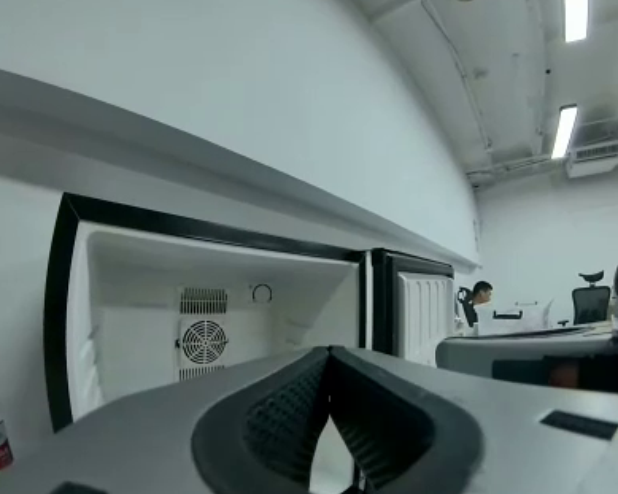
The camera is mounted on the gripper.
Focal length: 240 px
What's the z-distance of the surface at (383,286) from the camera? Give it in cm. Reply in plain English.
Looking through the camera, the surface at (383,286) is about 36.5 cm away.
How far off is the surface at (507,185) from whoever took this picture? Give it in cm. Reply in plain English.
The camera sees the surface at (507,185) at a depth of 352.5 cm.
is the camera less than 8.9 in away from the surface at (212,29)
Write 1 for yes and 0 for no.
0
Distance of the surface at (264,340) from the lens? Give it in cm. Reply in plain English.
Along the camera's viewing axis, the surface at (264,340) is 49.4 cm out.
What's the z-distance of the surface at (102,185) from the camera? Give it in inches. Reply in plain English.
The camera is separated from the surface at (102,185) by 16.7 in.
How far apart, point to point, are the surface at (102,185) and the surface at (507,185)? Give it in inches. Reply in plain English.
As the crow flies, the surface at (102,185) to the surface at (507,185) is 206.1 in.
